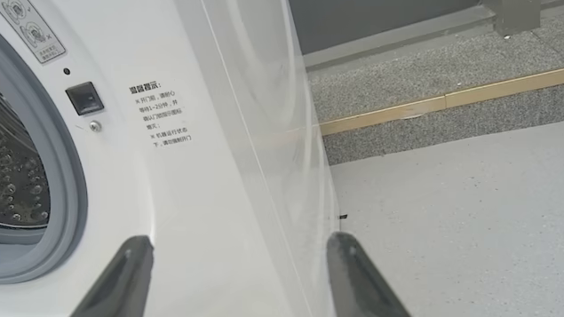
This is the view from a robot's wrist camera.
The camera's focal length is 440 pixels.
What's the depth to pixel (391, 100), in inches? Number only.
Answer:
42.3
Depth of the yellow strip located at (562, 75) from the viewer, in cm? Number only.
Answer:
98.0
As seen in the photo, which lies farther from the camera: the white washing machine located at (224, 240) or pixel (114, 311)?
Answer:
white washing machine located at (224, 240)
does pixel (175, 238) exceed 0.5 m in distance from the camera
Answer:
no
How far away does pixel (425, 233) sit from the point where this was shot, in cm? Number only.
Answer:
84.1
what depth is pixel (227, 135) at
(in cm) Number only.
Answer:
32.7
